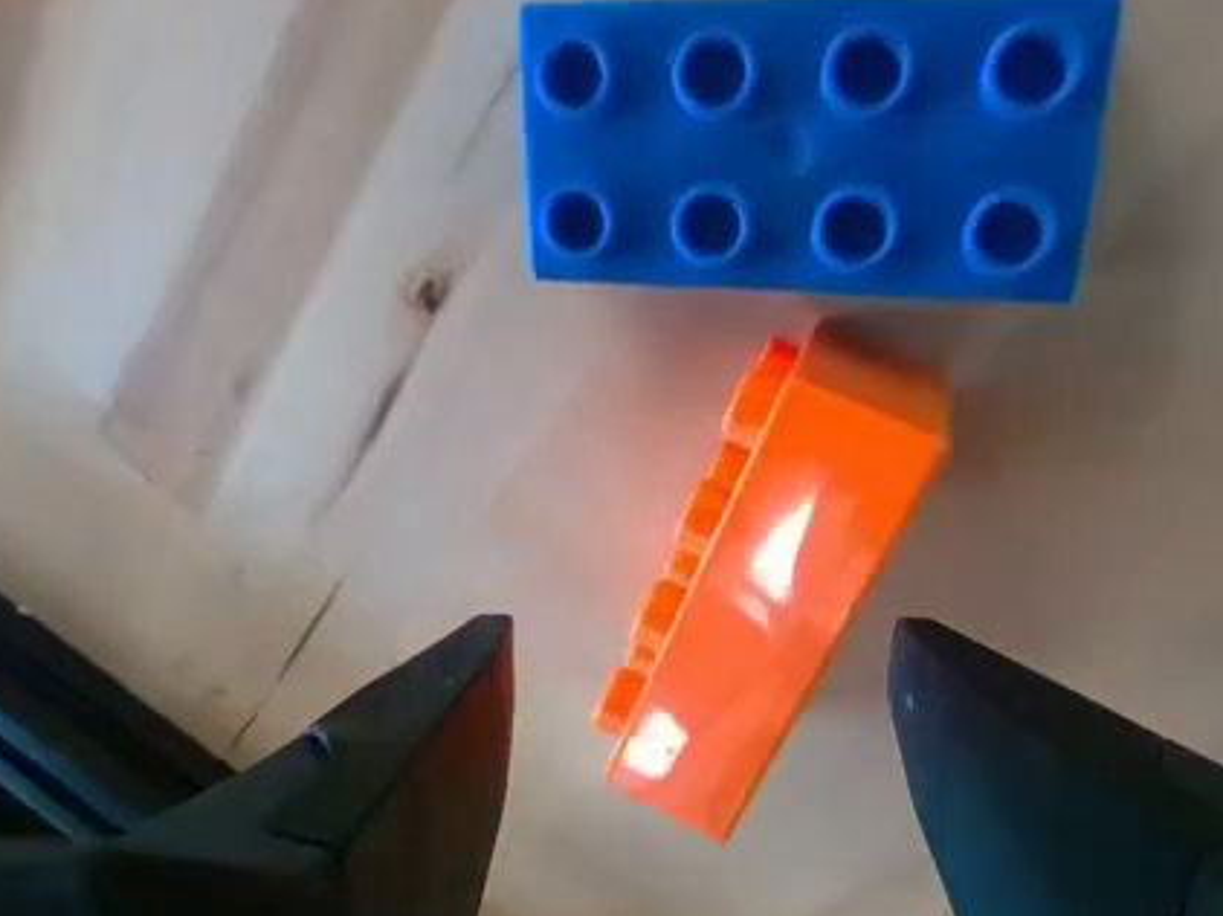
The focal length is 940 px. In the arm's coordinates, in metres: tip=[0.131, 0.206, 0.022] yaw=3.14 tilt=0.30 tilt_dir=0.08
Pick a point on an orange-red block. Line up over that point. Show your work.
Orange-red block: pixel (772, 598)
Spot straight below the gripper: (745, 611)
Error right in the image ≈ 0.003 m
Error up in the image ≈ 0.002 m
Image right, in the arm's axes = (cos(yaw), sin(yaw)) = (cos(3.14), sin(3.14)) = (-1.000, 0.002)
Image up, in the arm's axes = (-sin(yaw), cos(yaw)) = (-0.002, -1.000)
Move = error right × image right + error up × image up = 0.003 × (-1.000, 0.002) + 0.002 × (-0.002, -1.000) = (-0.003, -0.002) m
Goal = tip + move = (0.131, 0.206) + (-0.003, -0.002) = (0.128, 0.204) m
Length of the move = √((-0.003)² + (-0.002)²) = 0.004 m
Lined up before moving (within 0.02 m)? 0.004 < 0.02, so yes
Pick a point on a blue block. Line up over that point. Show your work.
Blue block: pixel (821, 140)
Spot straight below the gripper: (745, 611)
Error right in the image ≈ 0.006 m
Error up in the image ≈ 0.057 m
Image right, in the arm's axes = (cos(yaw), sin(yaw)) = (cos(3.14), sin(3.14)) = (-1.000, 0.002)
Image up, in the arm's axes = (-sin(yaw), cos(yaw)) = (-0.002, -1.000)
Move = error right × image right + error up × image up = 0.006 × (-1.000, 0.002) + 0.057 × (-0.002, -1.000) = (-0.006, -0.057) m
Goal = tip + move = (0.131, 0.206) + (-0.006, -0.057) = (0.125, 0.149) m
Length of the move = √((-0.006)² + (-0.057)²) = 0.057 m
Lined up before moving (within 0.02 m)? 0.057 ≥ 0.02, so no
